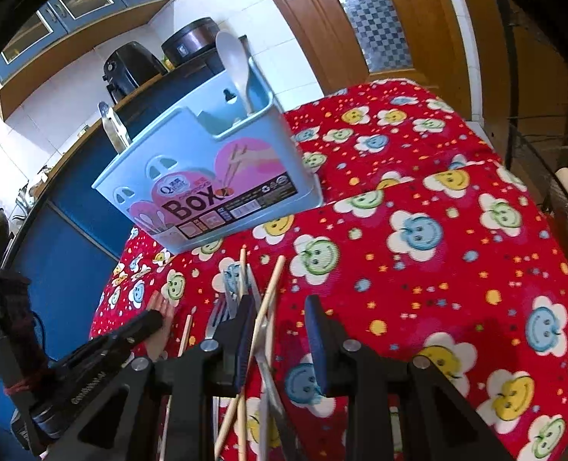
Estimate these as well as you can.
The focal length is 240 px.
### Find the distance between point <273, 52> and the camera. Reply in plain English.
The camera is separated from point <273, 52> by 105.3 centimeters.

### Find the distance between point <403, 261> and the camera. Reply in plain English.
The camera is separated from point <403, 261> by 13.4 centimeters.

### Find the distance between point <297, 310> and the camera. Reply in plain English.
The camera is separated from point <297, 310> by 15.3 centimeters.

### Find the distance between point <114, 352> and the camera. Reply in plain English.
The camera is separated from point <114, 352> by 11.2 centimeters.

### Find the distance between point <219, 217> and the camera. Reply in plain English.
The camera is separated from point <219, 217> by 20.9 centimeters.

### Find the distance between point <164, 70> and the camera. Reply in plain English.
The camera is separated from point <164, 70> by 79.5 centimeters.

